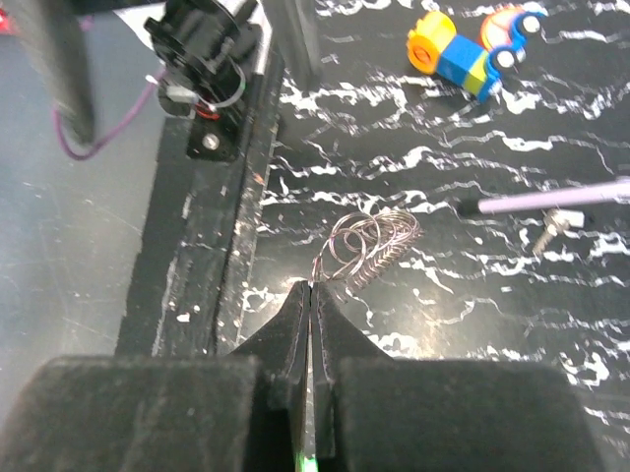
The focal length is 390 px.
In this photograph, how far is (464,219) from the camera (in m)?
0.437

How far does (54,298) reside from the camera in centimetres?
50.5

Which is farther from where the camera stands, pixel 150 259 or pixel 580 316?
pixel 150 259

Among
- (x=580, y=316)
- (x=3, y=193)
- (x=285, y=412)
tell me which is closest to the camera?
(x=285, y=412)

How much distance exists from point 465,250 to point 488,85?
18.4 cm

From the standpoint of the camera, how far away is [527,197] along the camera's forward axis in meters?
0.361

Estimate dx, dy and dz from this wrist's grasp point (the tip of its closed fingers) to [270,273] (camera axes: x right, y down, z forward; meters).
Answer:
(-0.053, 0.021, 0.314)

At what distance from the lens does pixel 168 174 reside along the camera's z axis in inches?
20.04

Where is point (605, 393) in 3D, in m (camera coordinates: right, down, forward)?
(0.293, 0.155, 0.385)

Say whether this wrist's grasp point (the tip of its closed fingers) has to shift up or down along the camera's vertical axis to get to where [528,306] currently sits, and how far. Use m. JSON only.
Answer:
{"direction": "down", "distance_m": 0.051}

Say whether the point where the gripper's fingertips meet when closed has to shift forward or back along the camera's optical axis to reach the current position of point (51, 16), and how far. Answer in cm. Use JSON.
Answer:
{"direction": "back", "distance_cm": 5.0}

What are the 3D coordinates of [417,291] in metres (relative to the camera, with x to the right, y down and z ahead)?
(0.115, 0.058, 0.432)

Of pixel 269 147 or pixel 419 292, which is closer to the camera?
pixel 419 292

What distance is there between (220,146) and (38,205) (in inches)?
10.93

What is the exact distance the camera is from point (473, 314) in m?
0.418

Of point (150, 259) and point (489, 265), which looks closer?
point (489, 265)

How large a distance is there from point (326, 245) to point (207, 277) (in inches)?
6.10

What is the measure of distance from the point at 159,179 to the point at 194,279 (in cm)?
14.4

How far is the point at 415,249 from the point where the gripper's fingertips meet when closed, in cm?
31.3

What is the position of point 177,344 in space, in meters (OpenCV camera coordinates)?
(-0.168, 0.128, 0.469)

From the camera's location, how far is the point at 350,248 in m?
0.441

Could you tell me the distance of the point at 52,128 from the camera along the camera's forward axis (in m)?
0.555

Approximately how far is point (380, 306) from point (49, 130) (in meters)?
0.530

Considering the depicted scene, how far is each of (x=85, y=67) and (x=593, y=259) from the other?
476 mm

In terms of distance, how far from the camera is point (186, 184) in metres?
0.502

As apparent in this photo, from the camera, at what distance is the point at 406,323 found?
1.404 ft

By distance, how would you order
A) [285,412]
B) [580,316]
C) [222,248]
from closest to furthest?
1. [285,412]
2. [580,316]
3. [222,248]
